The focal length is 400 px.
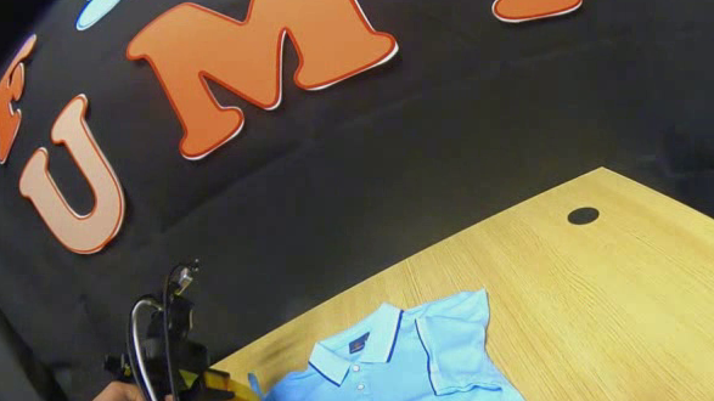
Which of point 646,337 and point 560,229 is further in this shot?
point 560,229

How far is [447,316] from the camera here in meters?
0.471

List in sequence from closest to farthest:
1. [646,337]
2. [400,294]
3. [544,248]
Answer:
[646,337], [544,248], [400,294]

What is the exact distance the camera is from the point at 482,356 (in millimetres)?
372

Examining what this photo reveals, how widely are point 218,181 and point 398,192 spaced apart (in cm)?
28.6

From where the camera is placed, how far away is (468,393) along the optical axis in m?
0.343

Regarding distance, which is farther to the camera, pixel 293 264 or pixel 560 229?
pixel 293 264

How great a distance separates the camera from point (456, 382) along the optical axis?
35.8cm

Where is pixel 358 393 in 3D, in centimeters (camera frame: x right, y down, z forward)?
(-1.2, 26.0, 42.6)

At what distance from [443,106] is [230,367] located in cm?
63.6

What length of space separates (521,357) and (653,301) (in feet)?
0.562

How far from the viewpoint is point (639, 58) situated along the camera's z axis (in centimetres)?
52.0

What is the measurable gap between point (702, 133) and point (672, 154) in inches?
3.41

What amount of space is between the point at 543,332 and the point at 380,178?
0.354 m

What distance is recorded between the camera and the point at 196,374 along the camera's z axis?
0.385 m

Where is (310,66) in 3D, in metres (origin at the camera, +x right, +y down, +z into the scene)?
(-0.078, -0.210, 0.512)

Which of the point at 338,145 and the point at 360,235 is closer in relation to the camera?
the point at 338,145

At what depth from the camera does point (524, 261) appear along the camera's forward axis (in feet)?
1.667

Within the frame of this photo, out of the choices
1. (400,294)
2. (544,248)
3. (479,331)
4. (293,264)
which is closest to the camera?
(479,331)

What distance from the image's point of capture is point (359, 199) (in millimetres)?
622

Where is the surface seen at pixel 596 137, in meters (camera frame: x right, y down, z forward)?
(0.410, -0.151, 0.604)

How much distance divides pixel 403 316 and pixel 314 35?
0.459 m

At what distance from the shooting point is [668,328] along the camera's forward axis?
280 millimetres
